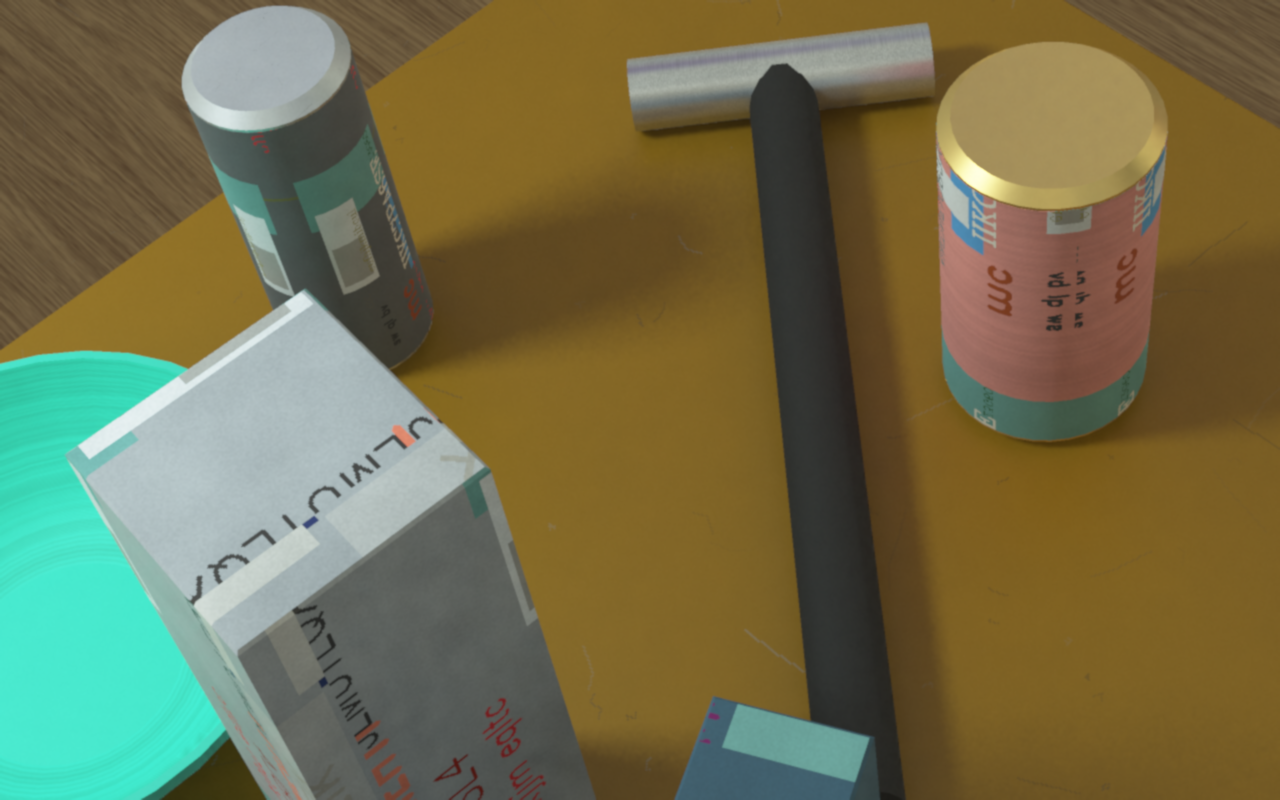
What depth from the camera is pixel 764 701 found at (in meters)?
0.67

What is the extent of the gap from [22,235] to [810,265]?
61.32 inches

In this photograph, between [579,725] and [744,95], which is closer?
[579,725]

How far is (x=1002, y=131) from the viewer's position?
635 mm

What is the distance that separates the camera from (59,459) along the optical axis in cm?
73.6

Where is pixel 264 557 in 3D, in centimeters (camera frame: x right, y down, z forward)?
(-7.9, 3.3, 46.2)

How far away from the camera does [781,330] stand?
73.0 centimetres

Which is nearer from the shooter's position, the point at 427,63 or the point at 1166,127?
the point at 1166,127

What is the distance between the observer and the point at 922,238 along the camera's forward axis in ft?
2.54

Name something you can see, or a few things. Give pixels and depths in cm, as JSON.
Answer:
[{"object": "hammer", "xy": [810, 329], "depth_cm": 72.4}]

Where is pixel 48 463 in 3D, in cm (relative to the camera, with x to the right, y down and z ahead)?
(-19.7, 2.1, 73.7)

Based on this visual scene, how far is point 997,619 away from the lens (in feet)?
2.23

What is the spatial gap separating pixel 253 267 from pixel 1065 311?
0.31 metres

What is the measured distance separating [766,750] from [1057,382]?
25.1 cm

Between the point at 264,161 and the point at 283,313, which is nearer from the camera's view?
the point at 283,313

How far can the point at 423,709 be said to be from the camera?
50.9 cm

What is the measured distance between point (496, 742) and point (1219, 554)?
10.26 inches

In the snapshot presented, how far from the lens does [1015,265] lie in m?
0.64
